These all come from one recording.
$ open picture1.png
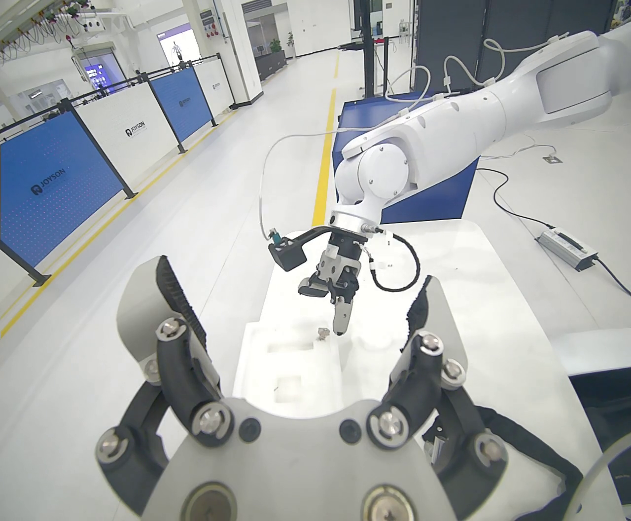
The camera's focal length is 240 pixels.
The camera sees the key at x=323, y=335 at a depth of 0.49 m.
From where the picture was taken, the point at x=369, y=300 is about 0.57 m away.
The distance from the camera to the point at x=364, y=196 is 0.34 m.
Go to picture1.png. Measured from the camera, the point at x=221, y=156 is 3.35 m away.
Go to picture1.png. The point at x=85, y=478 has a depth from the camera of 0.87 m.
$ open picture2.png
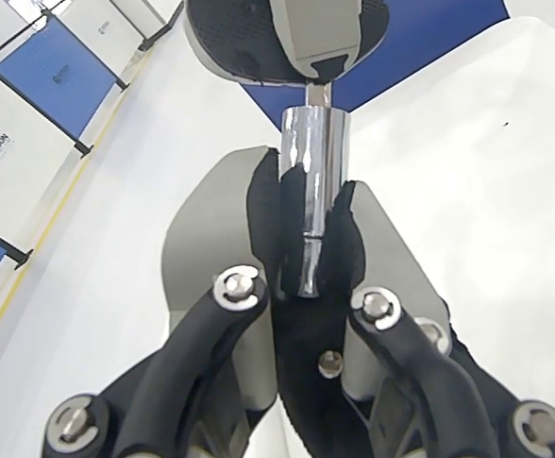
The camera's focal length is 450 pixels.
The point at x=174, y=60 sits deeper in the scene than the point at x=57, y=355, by 2.52 m.
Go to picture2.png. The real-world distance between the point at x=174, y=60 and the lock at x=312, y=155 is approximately 4.99 m.
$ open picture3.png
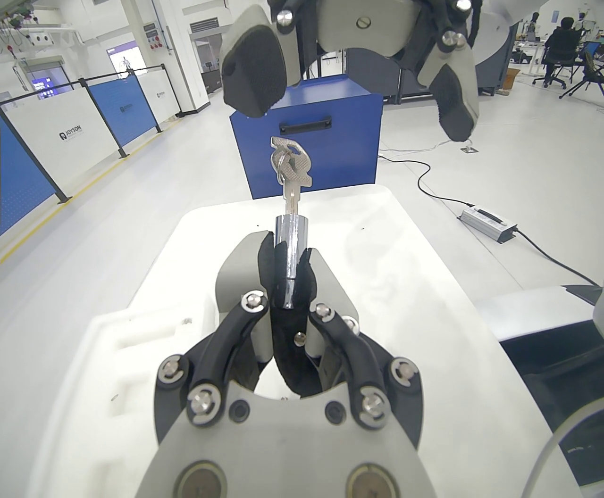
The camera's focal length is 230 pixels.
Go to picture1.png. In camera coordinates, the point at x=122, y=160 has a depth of 2.87 m.
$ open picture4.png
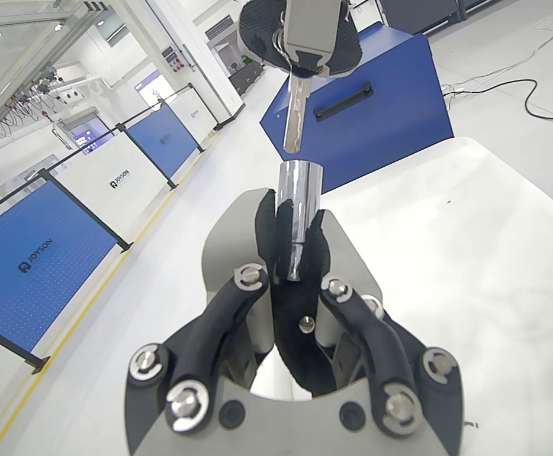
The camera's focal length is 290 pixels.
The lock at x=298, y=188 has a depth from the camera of 0.12 m.
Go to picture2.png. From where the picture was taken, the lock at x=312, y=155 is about 0.12 m away.
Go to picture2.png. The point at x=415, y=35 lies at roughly 0.64 m from the camera.
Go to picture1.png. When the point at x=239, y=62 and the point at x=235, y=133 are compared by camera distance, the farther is the point at x=239, y=62.
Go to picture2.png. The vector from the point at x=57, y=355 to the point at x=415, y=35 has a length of 2.11 m.
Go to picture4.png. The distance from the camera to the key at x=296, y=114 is 0.13 m.
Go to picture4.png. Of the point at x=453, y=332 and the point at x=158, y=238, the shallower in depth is the point at x=453, y=332.
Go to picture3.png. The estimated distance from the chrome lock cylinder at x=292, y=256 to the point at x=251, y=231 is 0.46 m.
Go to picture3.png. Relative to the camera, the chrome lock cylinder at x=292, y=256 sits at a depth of 0.12 m.
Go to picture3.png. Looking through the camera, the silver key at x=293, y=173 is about 0.14 m away.
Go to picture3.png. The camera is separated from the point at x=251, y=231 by 0.56 m.
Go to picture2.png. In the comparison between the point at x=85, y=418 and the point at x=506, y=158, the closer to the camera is the point at x=85, y=418.
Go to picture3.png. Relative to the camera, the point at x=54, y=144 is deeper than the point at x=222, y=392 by 2.44 m.
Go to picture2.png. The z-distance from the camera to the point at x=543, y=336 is 0.31 m.
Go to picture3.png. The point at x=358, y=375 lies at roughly 0.07 m from the camera.
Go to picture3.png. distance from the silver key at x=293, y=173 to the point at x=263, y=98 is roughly 0.06 m
